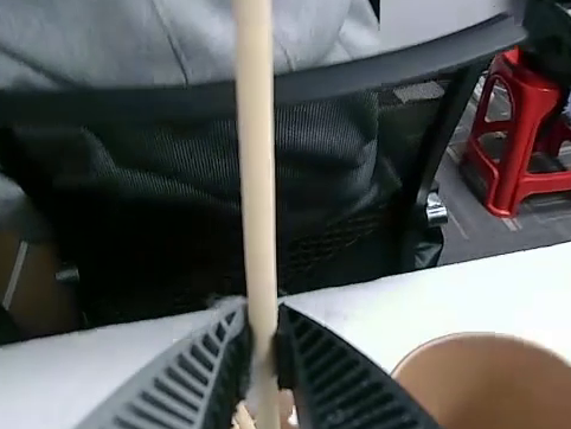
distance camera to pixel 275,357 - 12 cm
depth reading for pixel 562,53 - 122 cm
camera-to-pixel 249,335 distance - 12 cm
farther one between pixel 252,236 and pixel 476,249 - pixel 476,249
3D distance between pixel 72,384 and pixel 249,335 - 30 cm
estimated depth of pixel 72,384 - 37 cm
